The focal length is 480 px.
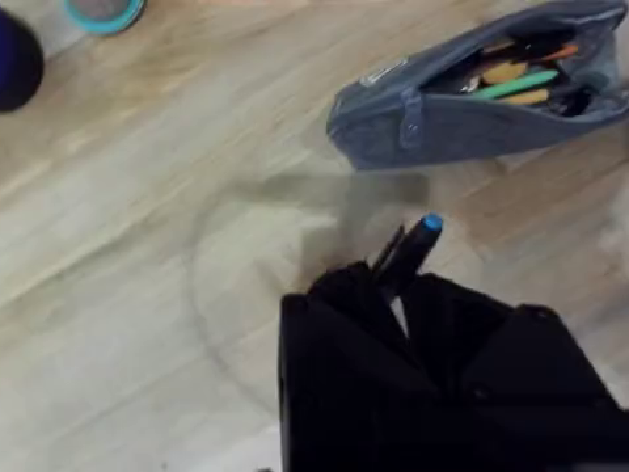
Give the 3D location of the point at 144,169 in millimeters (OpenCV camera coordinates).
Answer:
(-164, -64, 448)

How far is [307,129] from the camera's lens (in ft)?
1.47

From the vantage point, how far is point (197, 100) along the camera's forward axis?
448 millimetres

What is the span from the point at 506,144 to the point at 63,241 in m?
0.41

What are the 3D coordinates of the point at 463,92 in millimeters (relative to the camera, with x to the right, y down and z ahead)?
(123, -119, 412)

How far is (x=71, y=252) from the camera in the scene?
447 mm

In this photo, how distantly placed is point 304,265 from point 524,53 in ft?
0.84

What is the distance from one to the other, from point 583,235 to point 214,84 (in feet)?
1.19

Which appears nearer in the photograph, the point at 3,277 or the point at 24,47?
the point at 24,47

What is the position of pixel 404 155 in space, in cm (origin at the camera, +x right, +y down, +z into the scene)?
(7.5, -6.8, 41.5)

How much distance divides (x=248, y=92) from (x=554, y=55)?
0.27 meters

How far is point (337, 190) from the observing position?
0.45m

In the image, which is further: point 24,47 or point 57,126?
point 57,126

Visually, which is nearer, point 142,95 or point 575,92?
point 575,92

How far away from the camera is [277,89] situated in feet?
1.47

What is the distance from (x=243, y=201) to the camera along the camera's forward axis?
448 millimetres

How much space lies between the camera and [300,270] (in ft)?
1.47

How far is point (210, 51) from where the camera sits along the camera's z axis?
44.8 centimetres

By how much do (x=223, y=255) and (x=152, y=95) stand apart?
168 mm

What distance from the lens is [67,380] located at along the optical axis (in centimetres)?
44.7

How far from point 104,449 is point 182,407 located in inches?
3.53
